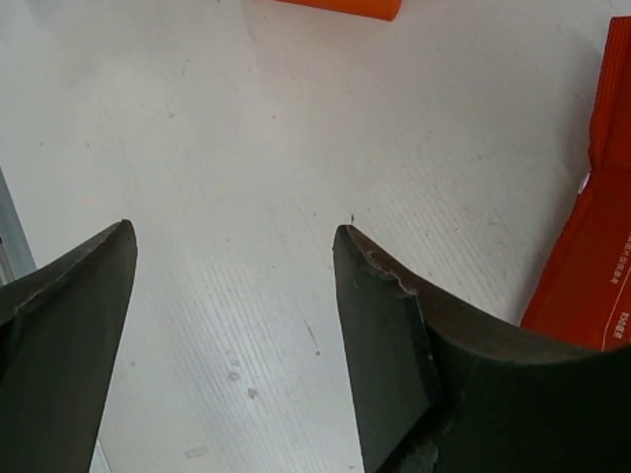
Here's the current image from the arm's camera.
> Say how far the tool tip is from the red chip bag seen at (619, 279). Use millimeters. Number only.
201
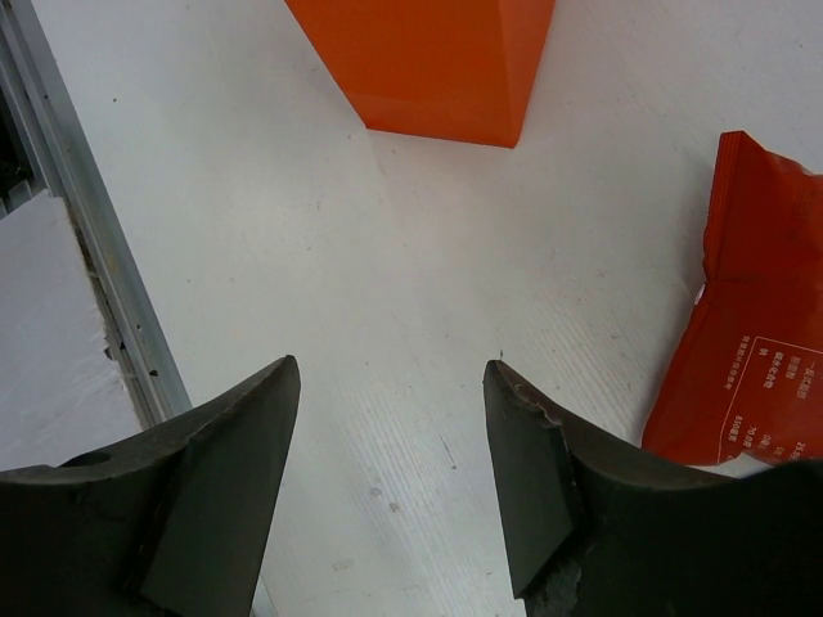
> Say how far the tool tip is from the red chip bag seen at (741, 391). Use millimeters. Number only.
184
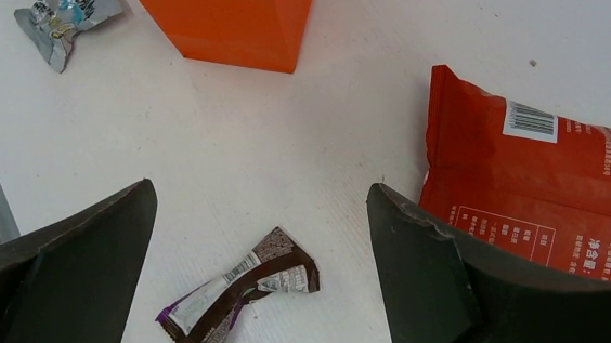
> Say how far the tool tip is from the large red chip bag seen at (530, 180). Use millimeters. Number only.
205
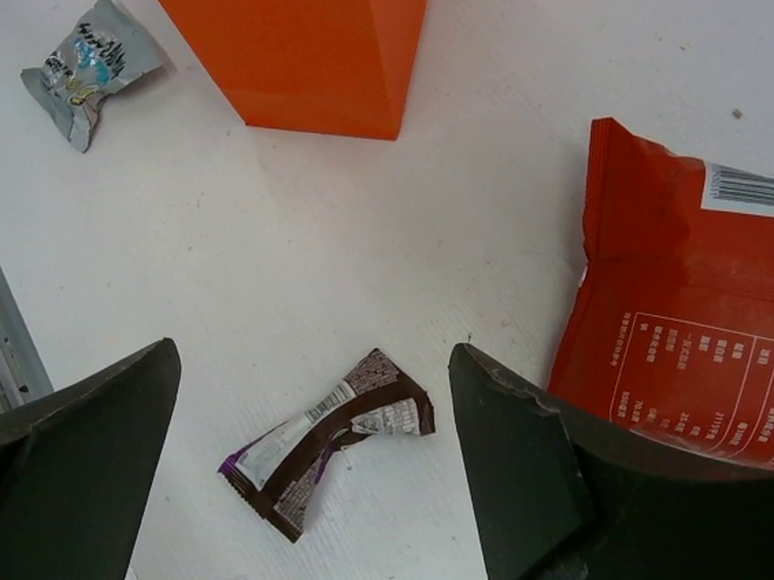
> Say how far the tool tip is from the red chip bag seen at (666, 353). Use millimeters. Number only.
186
